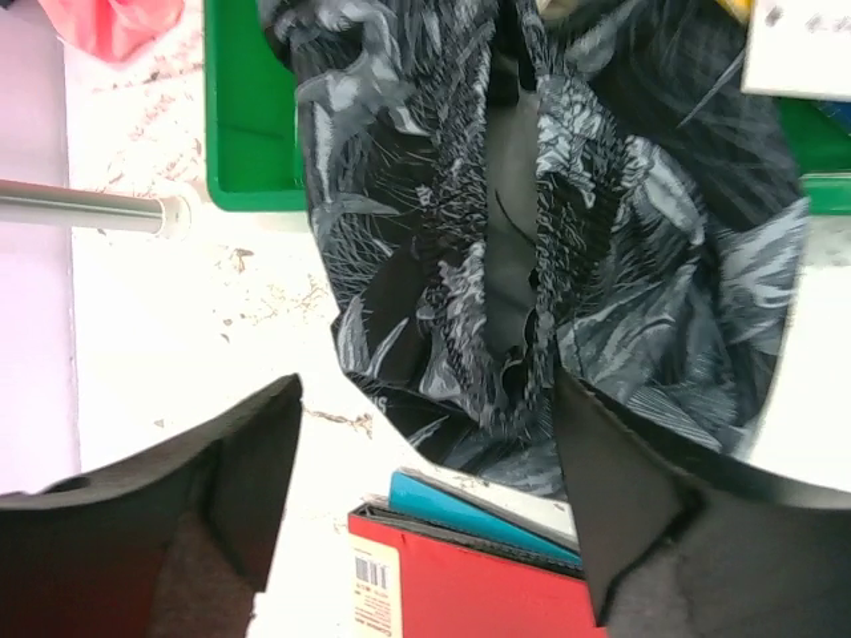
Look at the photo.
- Which horizontal direction should the green plastic tray @ [255, 173] be moved so that it is in the centre of the image, not off to one side?
- Right.
- As the camera sees it, how much left or right, up or down, and forward or back does the paper tag @ [376, 585] need to travel to get to the green plastic tray @ [255, 173]? Give it in centimeters.
- 7.6 centimetres to the left, 25.7 centimetres up and 0.2 centimetres forward.
